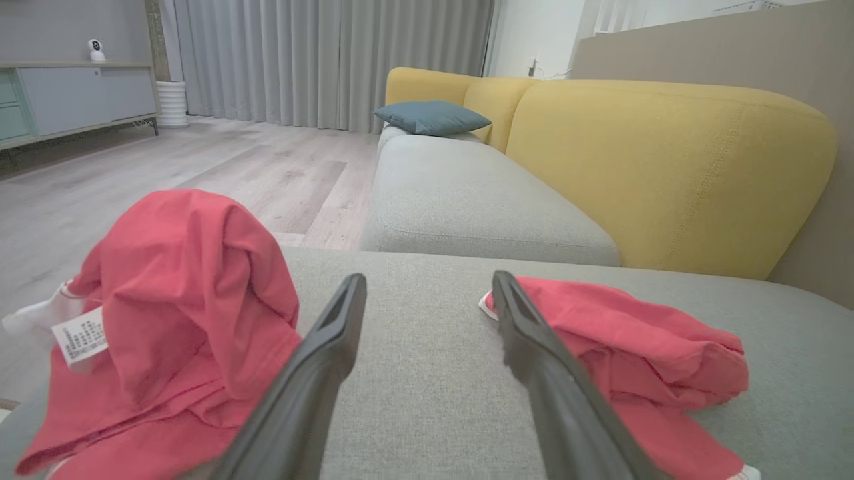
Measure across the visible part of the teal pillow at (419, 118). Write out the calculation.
Physical size ~ 56.9 cm
Edge pixels: (380, 118), (486, 118)
Size in the image = 486 - 380 = 106 px
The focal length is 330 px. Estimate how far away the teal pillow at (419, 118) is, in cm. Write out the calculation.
Depth = focal length * physical size / size in the image = 330 * 56.9 / 106 = 177.1 cm
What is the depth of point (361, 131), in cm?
349.4
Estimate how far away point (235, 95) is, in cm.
321.6
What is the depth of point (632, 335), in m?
0.22
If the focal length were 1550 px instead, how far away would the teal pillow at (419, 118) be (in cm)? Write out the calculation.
Depth = focal length * physical size / size in the image = 1550 * 56.9 / 106 = 832.0 cm
